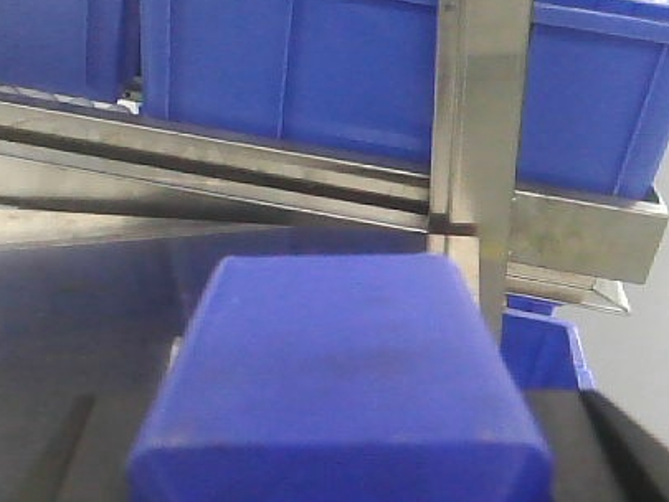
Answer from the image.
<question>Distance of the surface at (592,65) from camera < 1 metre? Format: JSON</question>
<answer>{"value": true}</answer>
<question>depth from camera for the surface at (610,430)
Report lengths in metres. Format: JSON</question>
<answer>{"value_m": 0.107}</answer>
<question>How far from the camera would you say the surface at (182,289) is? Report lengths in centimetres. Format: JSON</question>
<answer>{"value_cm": 56.8}</answer>
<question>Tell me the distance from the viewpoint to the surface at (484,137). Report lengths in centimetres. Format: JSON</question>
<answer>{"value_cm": 60.3}</answer>
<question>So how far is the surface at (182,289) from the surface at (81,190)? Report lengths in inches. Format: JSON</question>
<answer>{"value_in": 6.7}</answer>
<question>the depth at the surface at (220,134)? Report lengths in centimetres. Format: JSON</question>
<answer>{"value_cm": 69.2}</answer>
